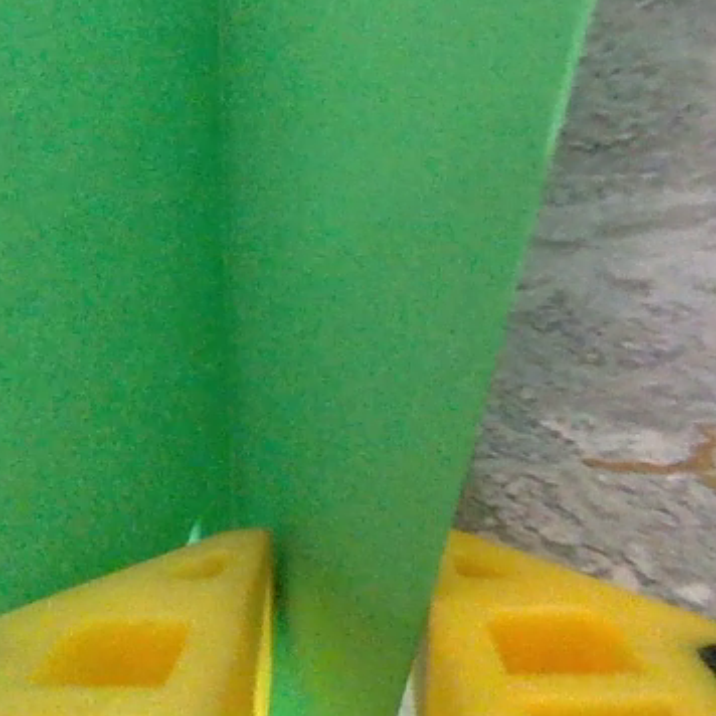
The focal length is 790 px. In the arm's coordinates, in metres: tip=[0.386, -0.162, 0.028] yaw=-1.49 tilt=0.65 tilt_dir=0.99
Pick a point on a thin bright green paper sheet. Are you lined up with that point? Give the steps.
Thin bright green paper sheet: at (53, 282)
Spot straight below the gripper: (334, 571)
Offset right in the image ≈ -0.026 m
Offset up in the image ≈ 0.034 m
Image right, in the arm's axes = (cos(yaw), sin(yaw)) = (cos(-1.49), sin(-1.49)) = (0.081, -0.997)
Image up, in the arm's axes = (-sin(yaw), cos(yaw)) = (0.997, 0.081)
Move = offset right × image right + offset up × image up = -0.026 × (0.081, -0.997) + 0.034 × (0.997, 0.081) = (0.032, 0.029) m
Target = tip + move = (0.386, -0.162) + (0.032, 0.029) = (0.418, -0.133) m
Distance to move = √(0.032² + 0.029²) = 0.043 m
Lined up (within 0.02 m)? 0.043 ≥ 0.02, so no
